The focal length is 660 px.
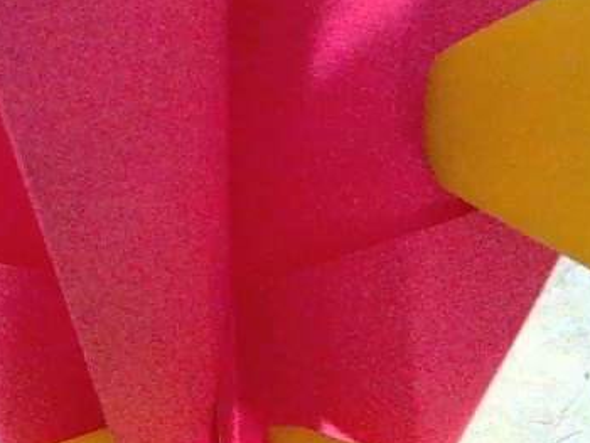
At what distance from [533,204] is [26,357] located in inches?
2.50

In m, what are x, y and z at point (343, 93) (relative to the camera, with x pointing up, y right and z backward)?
(0.017, 0.006, -0.088)

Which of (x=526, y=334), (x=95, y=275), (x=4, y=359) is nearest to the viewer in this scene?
(x=95, y=275)

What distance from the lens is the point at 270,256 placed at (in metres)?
0.09

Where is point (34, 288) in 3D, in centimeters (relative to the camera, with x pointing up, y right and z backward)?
(-0.9, -3.3, -8.1)

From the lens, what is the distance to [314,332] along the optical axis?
94mm

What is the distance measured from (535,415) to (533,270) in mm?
51

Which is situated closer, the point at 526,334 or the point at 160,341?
the point at 160,341

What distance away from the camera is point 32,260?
0.08 metres

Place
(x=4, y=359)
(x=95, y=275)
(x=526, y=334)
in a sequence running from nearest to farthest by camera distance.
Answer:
(x=95, y=275) < (x=4, y=359) < (x=526, y=334)

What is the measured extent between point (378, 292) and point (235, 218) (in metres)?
0.02

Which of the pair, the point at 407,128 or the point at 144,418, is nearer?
the point at 144,418

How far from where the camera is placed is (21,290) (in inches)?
3.17

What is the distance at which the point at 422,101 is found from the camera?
9.2 cm

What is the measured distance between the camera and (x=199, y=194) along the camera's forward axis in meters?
0.07

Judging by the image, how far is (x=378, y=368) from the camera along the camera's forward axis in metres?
0.10

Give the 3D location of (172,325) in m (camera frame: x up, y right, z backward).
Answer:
(-0.011, -0.013, -0.069)

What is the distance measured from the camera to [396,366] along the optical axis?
0.10 meters

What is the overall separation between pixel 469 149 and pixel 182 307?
0.121 feet

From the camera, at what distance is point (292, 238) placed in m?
0.09

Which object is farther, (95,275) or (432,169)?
(432,169)

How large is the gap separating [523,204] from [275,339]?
1.52 inches
